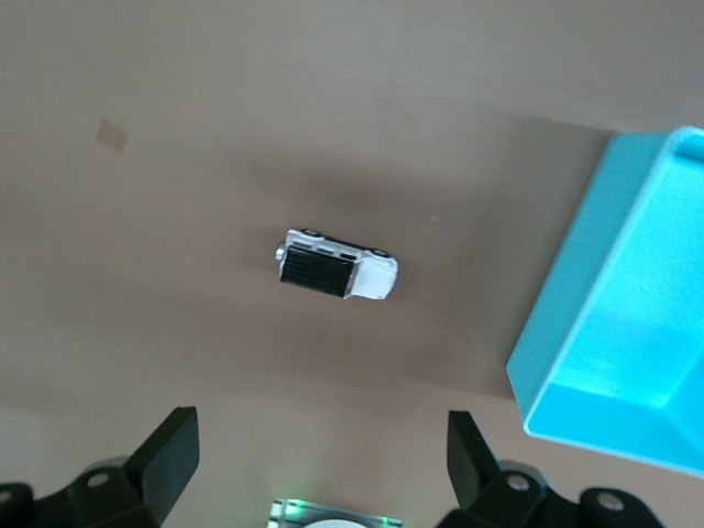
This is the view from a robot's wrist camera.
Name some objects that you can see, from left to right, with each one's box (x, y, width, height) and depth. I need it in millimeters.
white toy car: [275, 229, 123, 70]; 432 mm
blue plastic bin: [507, 128, 197, 348]; 522 mm

